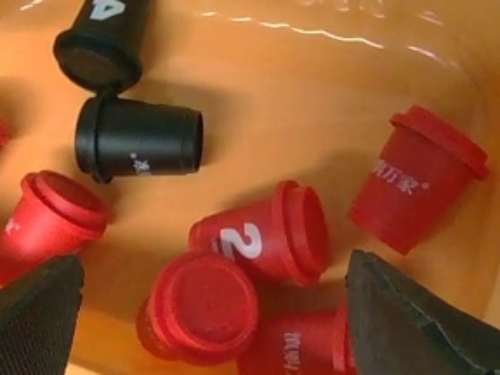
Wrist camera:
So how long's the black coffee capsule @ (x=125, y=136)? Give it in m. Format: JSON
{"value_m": 0.047}
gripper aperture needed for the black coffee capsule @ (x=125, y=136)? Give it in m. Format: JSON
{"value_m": 0.027}
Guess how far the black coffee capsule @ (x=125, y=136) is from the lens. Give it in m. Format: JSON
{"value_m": 0.252}
